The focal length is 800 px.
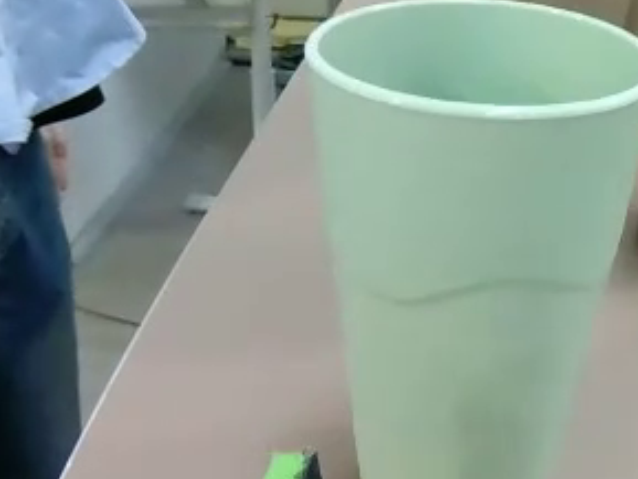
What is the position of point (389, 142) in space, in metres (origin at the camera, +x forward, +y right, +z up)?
(0.167, 0.015, 0.020)

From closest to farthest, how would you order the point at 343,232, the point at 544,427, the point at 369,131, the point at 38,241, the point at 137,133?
1. the point at 369,131
2. the point at 343,232
3. the point at 544,427
4. the point at 38,241
5. the point at 137,133

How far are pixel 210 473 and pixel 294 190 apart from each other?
0.701 ft

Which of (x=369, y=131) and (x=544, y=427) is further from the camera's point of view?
(x=544, y=427)

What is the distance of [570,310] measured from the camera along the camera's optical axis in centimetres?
19.4

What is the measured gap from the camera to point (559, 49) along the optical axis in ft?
0.708

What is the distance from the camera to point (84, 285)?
203.0cm

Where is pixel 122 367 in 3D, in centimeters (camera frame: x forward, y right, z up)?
(33.5, -8.5, -5.4)

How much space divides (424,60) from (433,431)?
106 mm

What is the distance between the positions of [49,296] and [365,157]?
511 mm

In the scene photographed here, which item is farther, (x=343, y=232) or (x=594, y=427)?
(x=594, y=427)

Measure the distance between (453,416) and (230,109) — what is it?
283.2cm

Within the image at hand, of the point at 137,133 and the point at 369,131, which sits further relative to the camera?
the point at 137,133

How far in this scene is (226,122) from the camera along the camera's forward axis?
286.2 cm

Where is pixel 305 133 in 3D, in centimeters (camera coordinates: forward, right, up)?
(53.4, -1.0, 7.1)

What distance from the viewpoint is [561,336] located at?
199 millimetres

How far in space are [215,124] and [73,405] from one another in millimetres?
2223

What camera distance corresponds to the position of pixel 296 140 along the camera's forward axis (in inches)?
20.67

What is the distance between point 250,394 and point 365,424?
0.319ft

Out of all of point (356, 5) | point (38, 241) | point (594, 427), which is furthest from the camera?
point (356, 5)

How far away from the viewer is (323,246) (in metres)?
0.413

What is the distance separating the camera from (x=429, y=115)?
15.9 centimetres

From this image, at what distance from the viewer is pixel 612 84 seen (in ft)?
0.658
